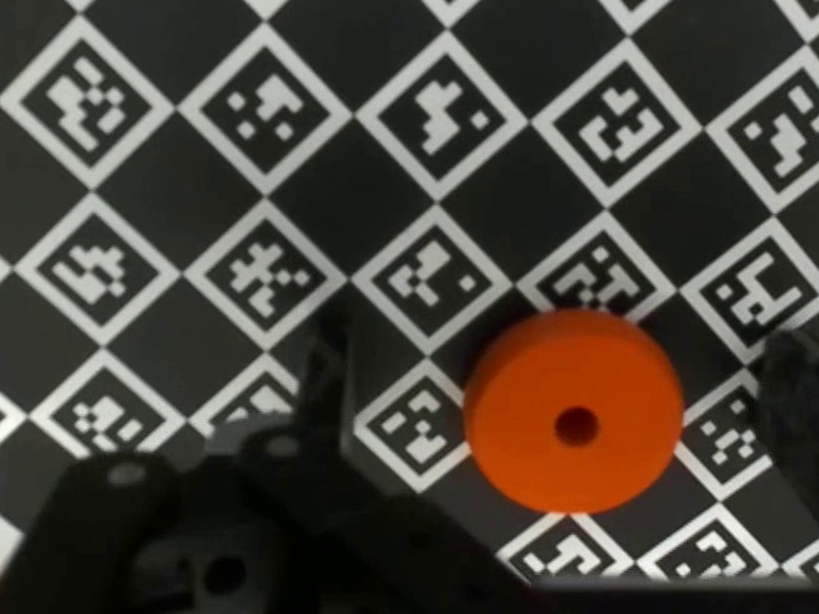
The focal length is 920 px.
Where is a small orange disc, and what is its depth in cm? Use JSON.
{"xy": [557, 398], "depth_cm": 15.1}
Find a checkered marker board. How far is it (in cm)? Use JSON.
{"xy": [263, 103], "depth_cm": 14.6}
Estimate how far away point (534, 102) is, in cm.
14.7
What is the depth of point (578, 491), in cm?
15.8
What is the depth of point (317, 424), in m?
0.12
